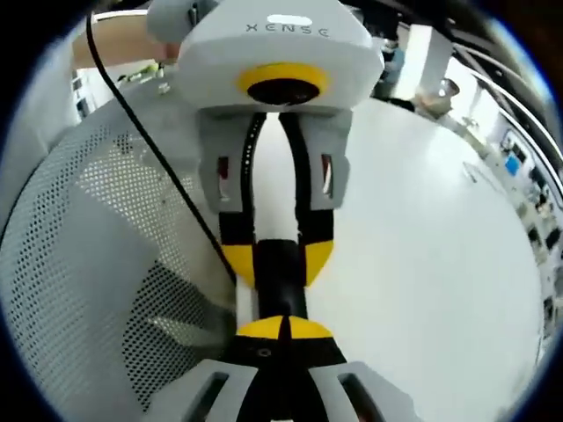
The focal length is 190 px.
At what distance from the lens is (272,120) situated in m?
0.326

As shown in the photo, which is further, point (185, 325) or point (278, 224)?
point (278, 224)

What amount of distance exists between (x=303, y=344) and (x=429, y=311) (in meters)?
0.169

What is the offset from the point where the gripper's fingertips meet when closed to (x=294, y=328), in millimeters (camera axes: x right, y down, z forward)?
(-5, -1, -41)

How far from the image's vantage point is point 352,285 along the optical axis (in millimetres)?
155

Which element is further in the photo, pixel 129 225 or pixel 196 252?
pixel 196 252

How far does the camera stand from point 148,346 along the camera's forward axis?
0.103m

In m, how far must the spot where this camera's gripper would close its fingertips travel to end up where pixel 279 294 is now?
0.015

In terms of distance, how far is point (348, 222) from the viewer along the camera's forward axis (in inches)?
7.67

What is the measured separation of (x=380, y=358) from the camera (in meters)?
0.115

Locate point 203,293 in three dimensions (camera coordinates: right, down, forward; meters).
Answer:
(-0.076, 0.066, 0.160)

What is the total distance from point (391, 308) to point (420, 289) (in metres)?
0.047

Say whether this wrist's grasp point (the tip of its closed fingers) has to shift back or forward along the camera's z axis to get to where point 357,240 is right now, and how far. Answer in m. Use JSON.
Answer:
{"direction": "forward", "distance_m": 0.055}

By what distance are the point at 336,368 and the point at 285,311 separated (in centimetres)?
7.7

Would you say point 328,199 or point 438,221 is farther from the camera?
point 438,221

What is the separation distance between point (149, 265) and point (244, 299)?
0.304 feet

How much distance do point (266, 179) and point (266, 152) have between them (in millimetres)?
61

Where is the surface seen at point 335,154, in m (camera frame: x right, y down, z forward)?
(0.030, -0.041, 0.099)

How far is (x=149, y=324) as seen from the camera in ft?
0.373

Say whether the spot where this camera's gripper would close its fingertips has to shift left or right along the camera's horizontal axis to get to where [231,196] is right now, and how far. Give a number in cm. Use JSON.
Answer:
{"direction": "left", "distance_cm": 4.1}

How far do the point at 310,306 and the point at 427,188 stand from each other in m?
0.286

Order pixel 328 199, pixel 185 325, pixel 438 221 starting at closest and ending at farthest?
pixel 328 199 < pixel 185 325 < pixel 438 221

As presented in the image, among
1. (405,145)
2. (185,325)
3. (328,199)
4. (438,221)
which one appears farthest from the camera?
(405,145)

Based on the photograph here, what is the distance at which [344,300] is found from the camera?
0.147 metres

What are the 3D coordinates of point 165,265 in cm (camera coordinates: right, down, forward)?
(-10.9, 3.8, 14.6)

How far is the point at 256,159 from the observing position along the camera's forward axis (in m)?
0.247

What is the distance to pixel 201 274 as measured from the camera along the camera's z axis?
0.544 feet
